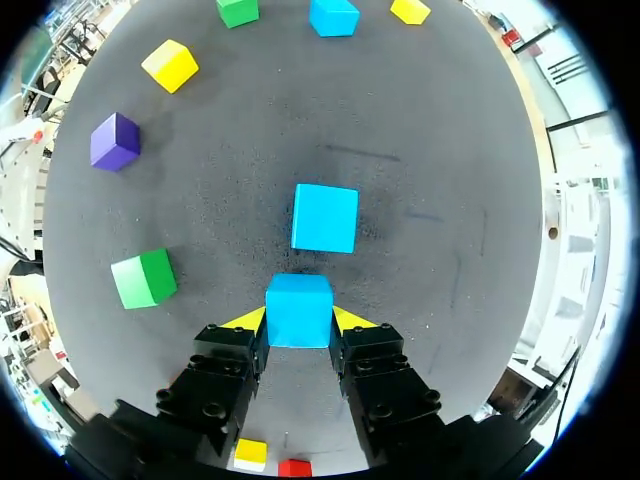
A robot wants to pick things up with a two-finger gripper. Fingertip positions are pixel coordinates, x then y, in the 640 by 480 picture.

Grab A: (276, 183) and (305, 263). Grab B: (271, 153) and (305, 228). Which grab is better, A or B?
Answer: A

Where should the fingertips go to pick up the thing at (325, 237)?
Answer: [[272, 214], [363, 225]]

